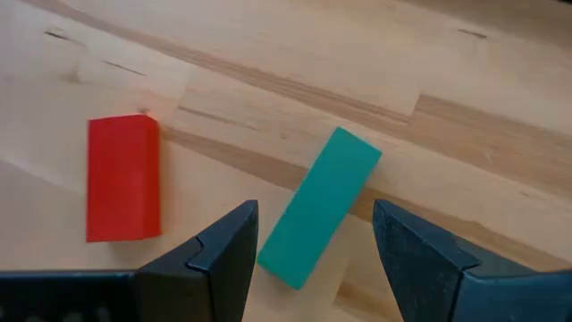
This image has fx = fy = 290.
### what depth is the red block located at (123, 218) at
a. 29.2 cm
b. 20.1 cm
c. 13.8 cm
c

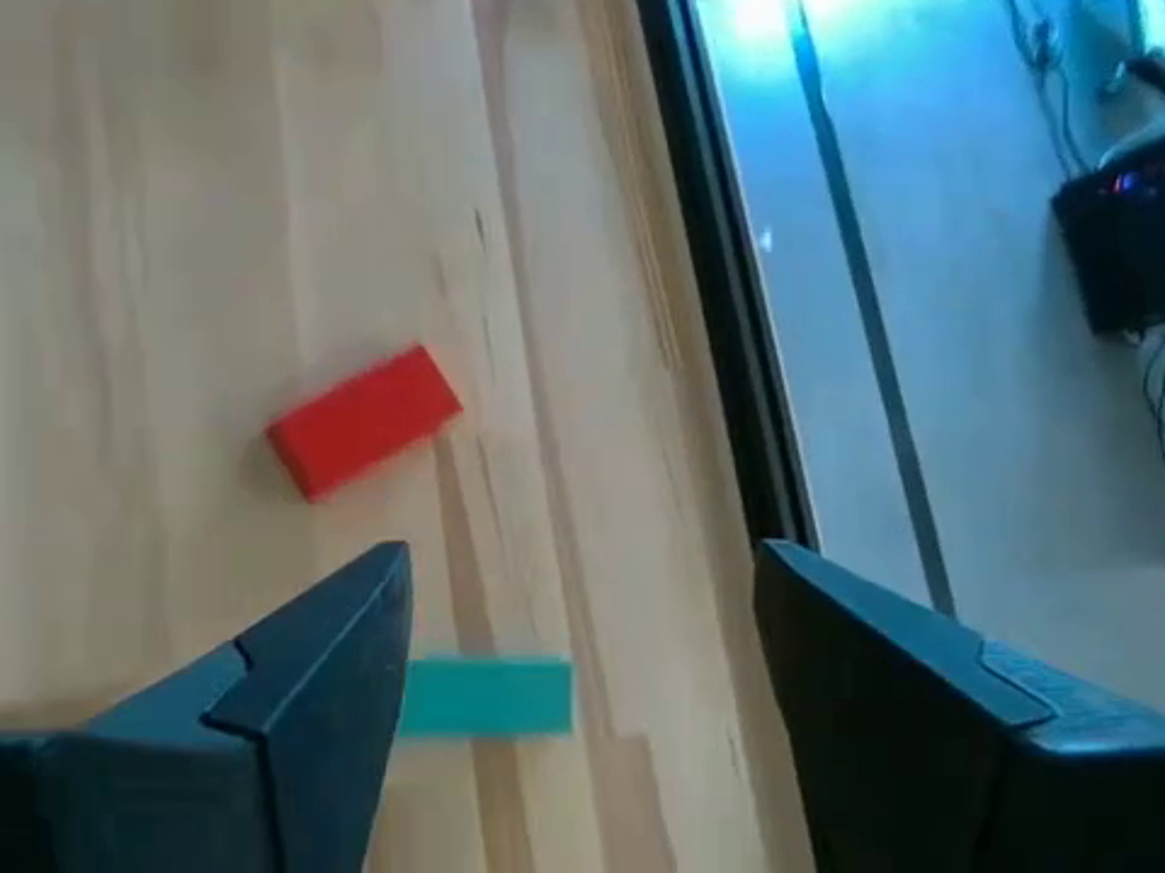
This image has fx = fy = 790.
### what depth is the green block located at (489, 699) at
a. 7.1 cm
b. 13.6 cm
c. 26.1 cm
c

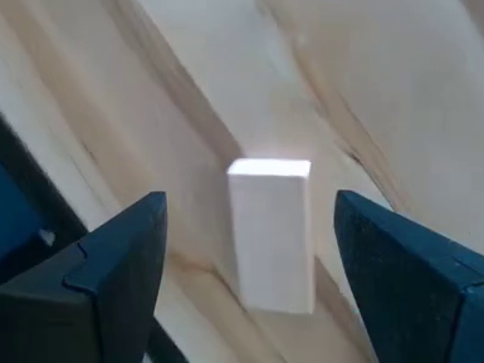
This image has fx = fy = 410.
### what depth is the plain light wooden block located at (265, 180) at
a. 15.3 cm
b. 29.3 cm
a

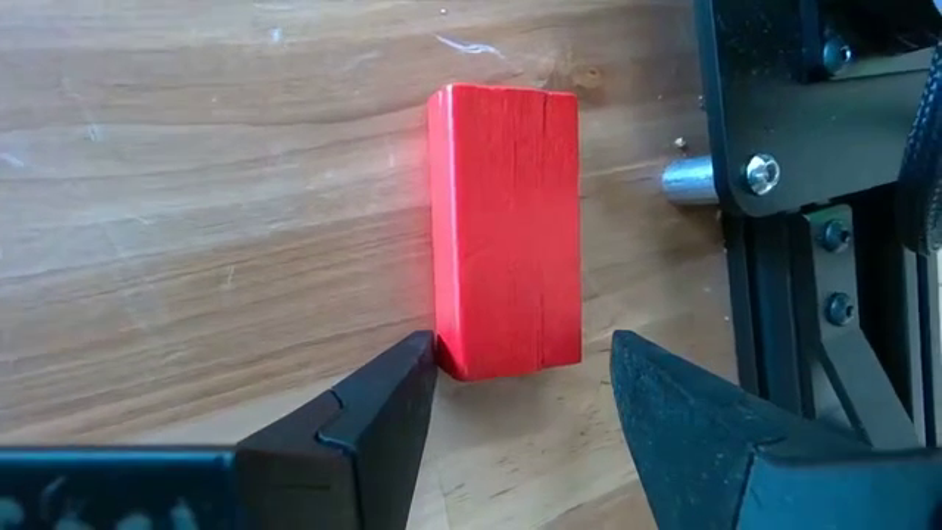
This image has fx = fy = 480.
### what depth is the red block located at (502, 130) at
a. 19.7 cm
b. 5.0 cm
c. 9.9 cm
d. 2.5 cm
c

